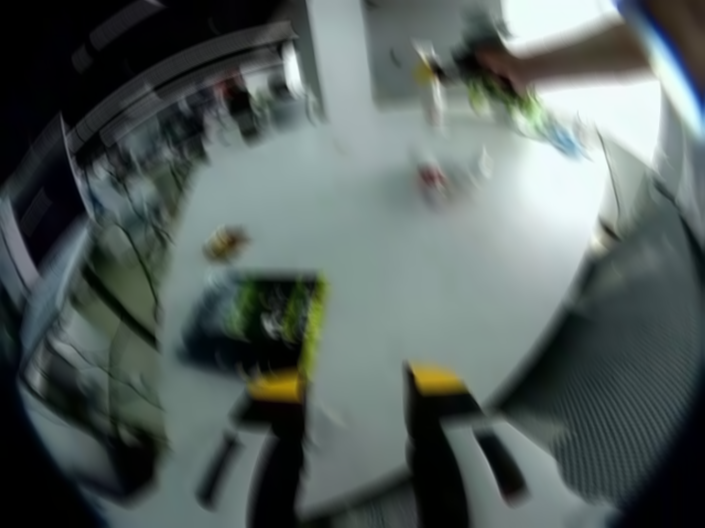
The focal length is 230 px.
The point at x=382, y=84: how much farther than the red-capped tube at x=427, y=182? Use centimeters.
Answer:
232.5
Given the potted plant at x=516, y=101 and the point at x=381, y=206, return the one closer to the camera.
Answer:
point at x=381, y=206
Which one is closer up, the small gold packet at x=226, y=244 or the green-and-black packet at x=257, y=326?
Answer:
green-and-black packet
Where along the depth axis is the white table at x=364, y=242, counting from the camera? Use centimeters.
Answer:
27.0
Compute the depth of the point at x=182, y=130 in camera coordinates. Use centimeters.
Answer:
308.0
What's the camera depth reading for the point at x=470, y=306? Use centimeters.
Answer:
19.3
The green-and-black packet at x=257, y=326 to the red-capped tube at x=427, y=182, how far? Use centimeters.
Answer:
28.1
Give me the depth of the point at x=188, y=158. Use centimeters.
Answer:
294.4
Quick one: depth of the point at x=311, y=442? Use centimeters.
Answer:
12.8
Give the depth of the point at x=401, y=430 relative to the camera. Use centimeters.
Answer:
12.9
